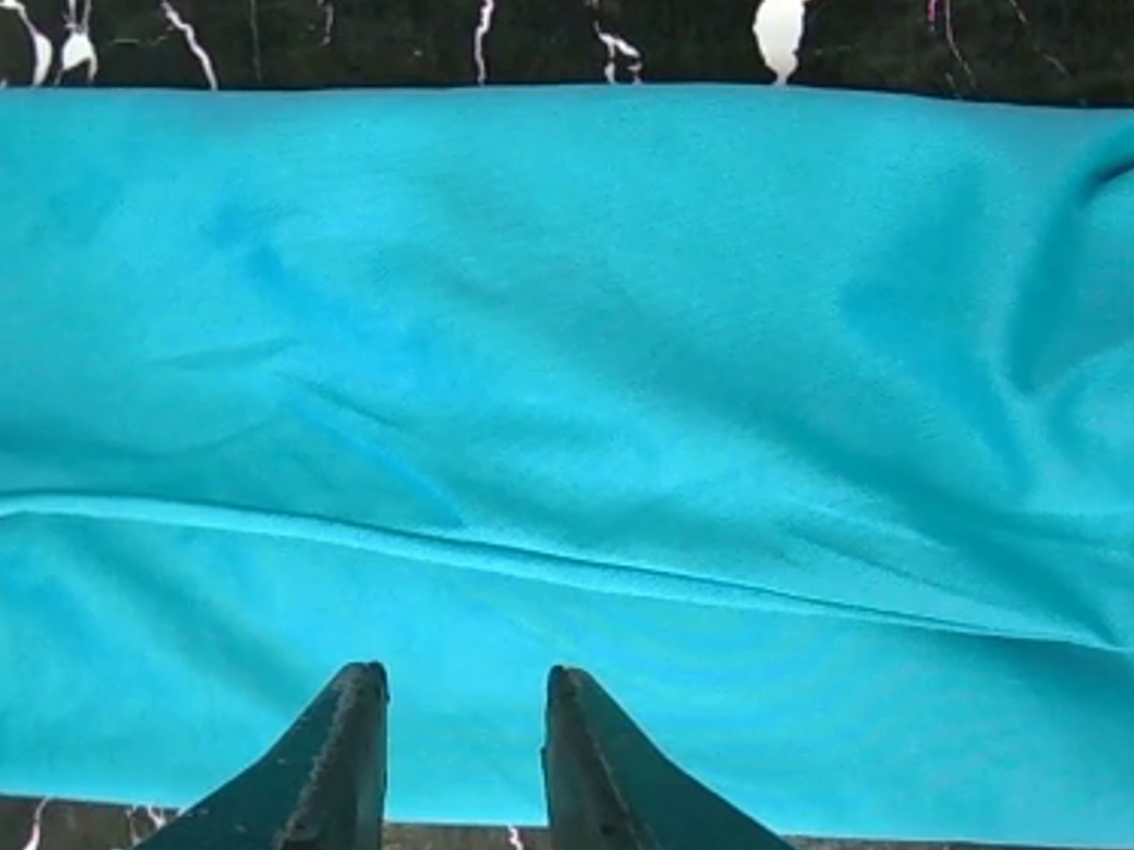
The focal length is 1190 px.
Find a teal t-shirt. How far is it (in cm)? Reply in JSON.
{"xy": [464, 346], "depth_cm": 28.6}
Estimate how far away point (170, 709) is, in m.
0.341
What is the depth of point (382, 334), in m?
0.291
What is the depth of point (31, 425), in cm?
31.6
